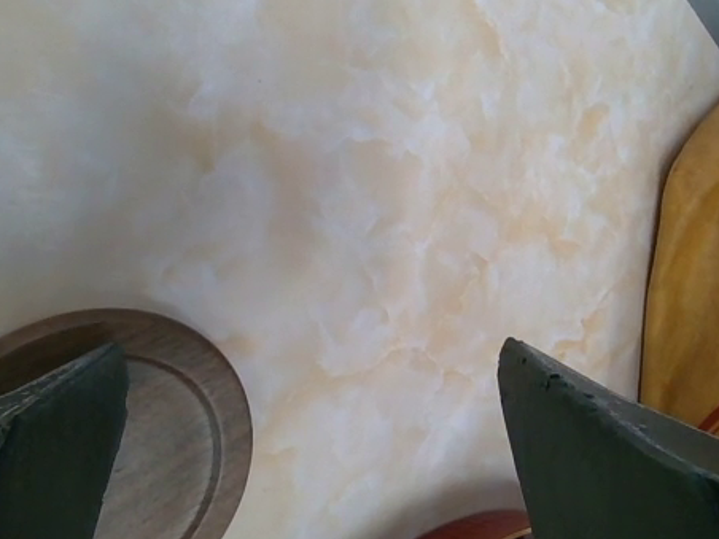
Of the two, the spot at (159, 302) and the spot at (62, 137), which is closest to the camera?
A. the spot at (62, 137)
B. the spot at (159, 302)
A
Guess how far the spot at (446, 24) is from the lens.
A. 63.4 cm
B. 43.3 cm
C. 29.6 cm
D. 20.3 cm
D
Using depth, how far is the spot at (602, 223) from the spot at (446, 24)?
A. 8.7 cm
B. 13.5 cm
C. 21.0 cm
B
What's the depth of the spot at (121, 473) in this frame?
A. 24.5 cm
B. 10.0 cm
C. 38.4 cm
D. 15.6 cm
D
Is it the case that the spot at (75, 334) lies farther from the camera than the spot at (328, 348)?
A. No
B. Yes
A
